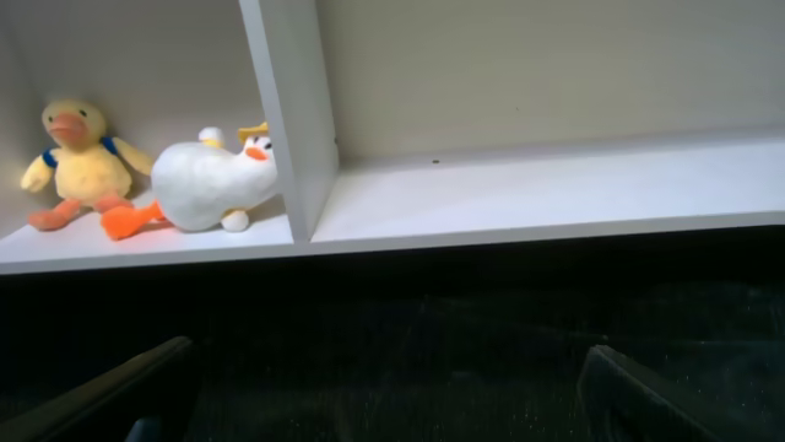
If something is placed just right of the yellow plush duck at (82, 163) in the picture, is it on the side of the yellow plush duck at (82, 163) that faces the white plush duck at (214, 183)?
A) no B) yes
B)
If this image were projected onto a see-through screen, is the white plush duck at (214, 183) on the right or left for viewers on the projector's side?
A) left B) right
A)
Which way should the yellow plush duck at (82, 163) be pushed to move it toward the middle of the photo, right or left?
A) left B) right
B)
